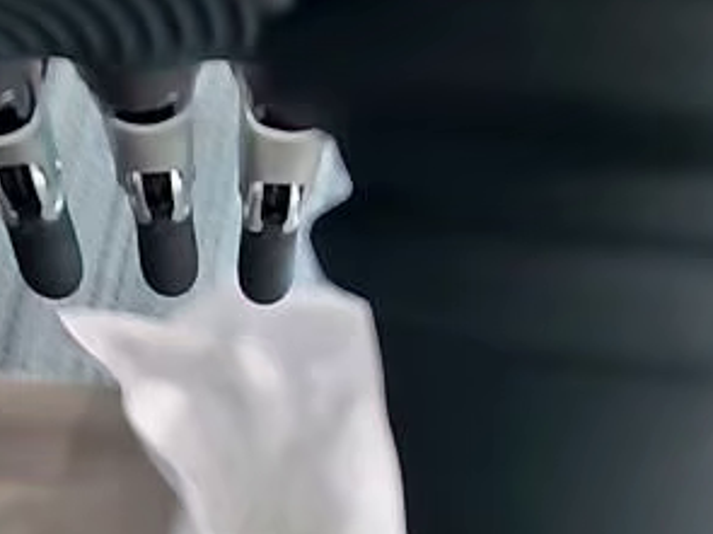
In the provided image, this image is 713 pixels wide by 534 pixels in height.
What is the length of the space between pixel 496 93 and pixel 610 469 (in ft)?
0.092

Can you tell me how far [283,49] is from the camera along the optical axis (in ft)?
0.212

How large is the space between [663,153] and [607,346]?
13 millimetres

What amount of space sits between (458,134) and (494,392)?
19mm

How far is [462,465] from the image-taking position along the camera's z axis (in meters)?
0.060

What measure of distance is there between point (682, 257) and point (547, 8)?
1.8 centimetres

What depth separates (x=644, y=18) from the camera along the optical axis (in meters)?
0.052

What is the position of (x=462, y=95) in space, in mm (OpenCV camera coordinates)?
(7, -11, 55)

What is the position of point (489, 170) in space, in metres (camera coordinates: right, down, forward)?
(0.009, -0.006, 0.055)

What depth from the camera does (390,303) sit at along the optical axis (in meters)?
0.061

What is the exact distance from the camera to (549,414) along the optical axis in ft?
0.187

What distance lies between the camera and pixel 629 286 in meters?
0.054

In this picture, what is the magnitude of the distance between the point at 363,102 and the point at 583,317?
0.074 ft

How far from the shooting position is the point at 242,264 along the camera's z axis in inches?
6.49

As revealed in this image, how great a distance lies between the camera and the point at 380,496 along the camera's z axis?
18.0 cm

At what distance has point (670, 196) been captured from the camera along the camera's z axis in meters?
0.053

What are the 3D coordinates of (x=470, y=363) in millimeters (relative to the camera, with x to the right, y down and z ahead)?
(9, 8, 59)
